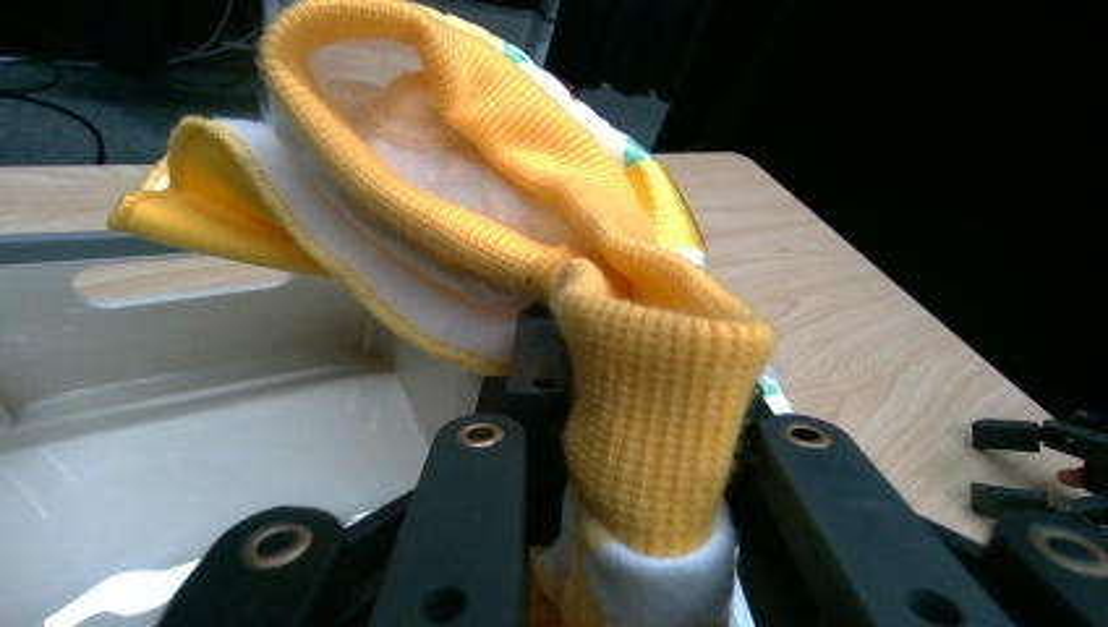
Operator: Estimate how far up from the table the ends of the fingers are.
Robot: The tips are 190 millimeters up.
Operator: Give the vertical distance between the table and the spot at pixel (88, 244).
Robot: Its height is 86 millimeters.
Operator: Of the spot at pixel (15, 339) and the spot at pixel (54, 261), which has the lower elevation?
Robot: It's the spot at pixel (15, 339).
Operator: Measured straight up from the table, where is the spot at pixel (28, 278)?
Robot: It's 73 millimeters up.
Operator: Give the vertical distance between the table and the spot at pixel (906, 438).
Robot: Its height is 0 millimeters.
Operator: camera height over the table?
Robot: It's 269 millimeters up.
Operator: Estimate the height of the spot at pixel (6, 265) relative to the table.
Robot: Its height is 80 millimeters.
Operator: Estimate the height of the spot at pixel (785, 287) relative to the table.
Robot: Its height is 0 millimeters.
